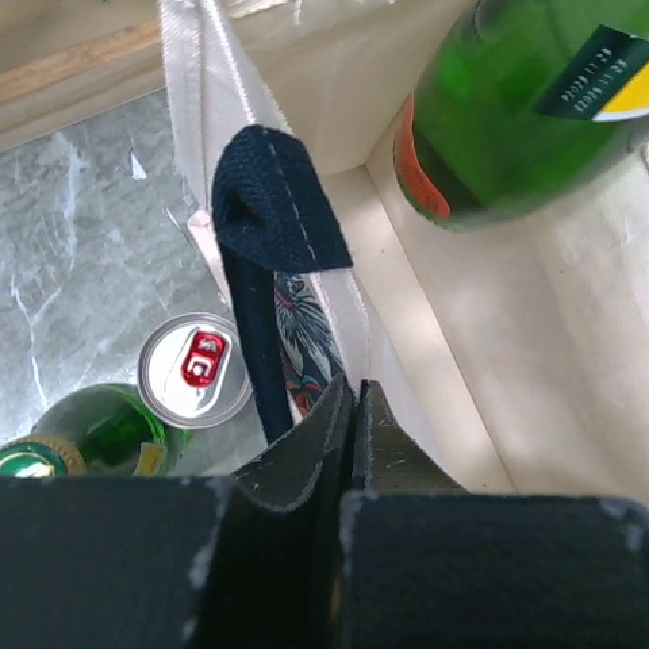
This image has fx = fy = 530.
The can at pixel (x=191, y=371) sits 113 mm from the gripper's fingertips.
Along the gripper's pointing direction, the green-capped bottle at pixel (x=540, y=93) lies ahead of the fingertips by 55 mm.
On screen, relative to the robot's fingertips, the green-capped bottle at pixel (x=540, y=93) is higher.
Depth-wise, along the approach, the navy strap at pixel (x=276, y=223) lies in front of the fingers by 19 mm.
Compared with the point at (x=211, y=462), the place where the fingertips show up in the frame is higher.
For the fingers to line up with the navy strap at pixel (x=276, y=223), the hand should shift 19 mm left.
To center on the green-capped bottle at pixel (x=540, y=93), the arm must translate right.
